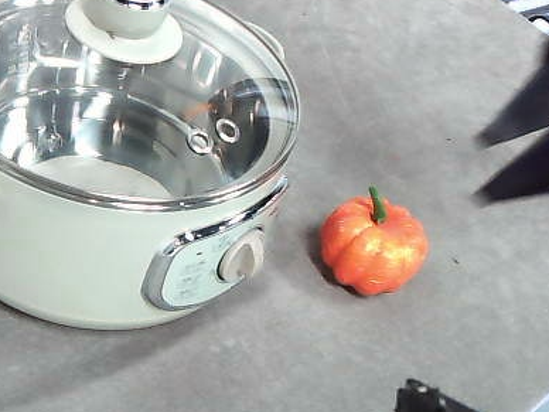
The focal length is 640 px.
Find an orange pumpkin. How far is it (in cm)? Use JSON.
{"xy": [374, 241], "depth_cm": 49.6}
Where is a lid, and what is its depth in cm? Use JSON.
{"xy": [115, 118], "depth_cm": 51.1}
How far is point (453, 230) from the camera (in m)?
0.602
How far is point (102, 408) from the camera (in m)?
0.419
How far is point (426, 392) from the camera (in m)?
0.124
